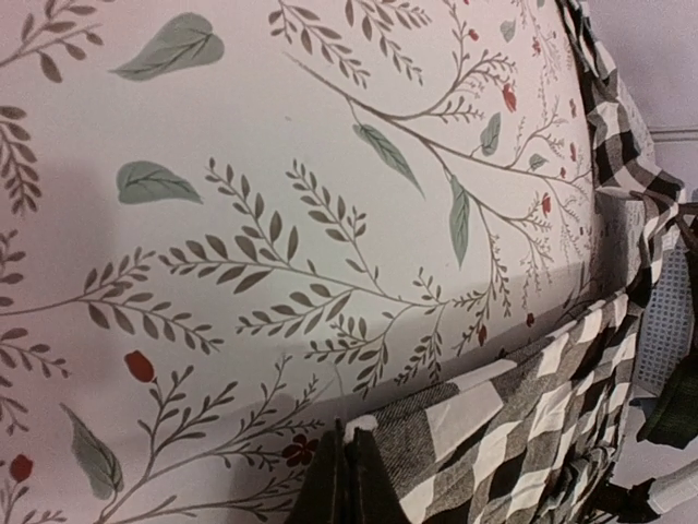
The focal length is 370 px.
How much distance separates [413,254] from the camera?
0.469ft

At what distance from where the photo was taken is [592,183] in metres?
0.28

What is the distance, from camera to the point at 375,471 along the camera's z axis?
0.234 ft

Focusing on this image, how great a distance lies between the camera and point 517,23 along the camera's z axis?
0.19 meters

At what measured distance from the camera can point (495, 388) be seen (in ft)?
0.46

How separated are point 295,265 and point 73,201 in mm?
66

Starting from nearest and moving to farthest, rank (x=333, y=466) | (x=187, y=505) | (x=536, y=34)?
1. (x=333, y=466)
2. (x=187, y=505)
3. (x=536, y=34)

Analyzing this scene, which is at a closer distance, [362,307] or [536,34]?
[362,307]

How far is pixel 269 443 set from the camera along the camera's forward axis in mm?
111

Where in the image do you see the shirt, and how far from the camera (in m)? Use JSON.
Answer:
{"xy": [524, 426], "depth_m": 0.203}

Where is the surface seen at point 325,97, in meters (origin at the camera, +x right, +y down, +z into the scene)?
(-0.007, -0.052, 0.114)

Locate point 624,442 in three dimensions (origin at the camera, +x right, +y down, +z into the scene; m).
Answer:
(0.708, 0.471, 0.679)

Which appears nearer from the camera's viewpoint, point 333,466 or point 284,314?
point 333,466

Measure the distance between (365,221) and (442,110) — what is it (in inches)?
2.55

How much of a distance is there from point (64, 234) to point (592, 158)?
369 millimetres

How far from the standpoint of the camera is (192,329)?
0.10 metres

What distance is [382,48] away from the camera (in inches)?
4.99
